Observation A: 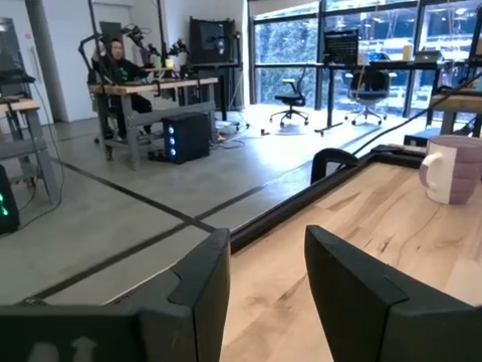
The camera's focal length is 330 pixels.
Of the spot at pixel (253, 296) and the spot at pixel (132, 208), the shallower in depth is the spot at pixel (253, 296).
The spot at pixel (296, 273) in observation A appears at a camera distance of 39.4 cm.
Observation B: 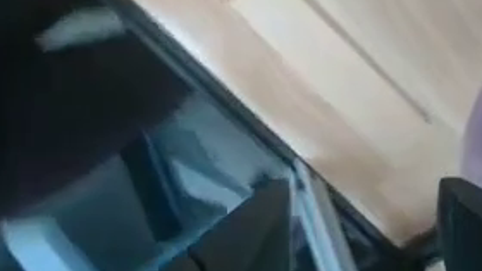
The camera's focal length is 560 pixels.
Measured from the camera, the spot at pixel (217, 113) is 44.6 cm away.
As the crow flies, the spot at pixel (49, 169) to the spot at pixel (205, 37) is 45.2 cm.
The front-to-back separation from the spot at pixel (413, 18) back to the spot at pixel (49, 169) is 44.1 cm.
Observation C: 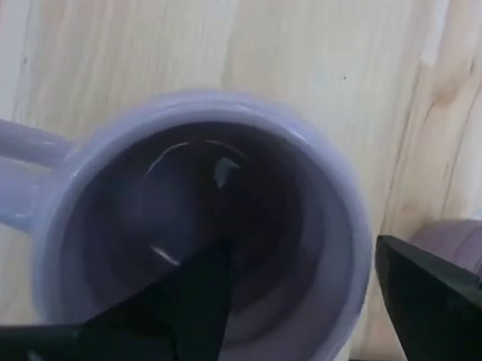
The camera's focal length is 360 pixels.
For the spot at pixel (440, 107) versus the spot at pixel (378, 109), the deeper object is the spot at pixel (440, 107).
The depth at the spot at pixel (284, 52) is 18.5 cm.
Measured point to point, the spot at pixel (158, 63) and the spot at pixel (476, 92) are 34.9 cm apart.
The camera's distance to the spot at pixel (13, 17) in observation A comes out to 447.3 cm.
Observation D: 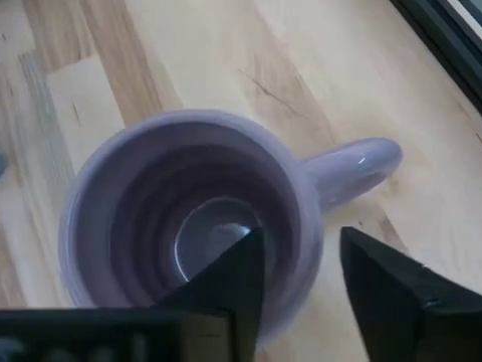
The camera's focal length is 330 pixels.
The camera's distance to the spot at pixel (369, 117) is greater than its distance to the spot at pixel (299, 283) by 11.3 cm.
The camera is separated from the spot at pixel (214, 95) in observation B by 44.1 cm.
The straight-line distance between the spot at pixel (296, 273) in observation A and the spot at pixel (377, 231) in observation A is 16.2 cm.
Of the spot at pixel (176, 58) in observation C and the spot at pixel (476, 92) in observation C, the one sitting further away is the spot at pixel (476, 92) in observation C.
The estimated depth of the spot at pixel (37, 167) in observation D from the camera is 24.7 cm.
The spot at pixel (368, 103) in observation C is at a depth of 19.5 cm.
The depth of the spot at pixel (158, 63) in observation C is 17.8 cm.
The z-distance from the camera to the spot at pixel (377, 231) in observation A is 47.9 cm.
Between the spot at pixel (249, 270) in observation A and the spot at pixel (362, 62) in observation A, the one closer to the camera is the spot at pixel (249, 270) in observation A.
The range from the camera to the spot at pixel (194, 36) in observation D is 26.5 cm.
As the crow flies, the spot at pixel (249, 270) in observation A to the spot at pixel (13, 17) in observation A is 569.8 cm.
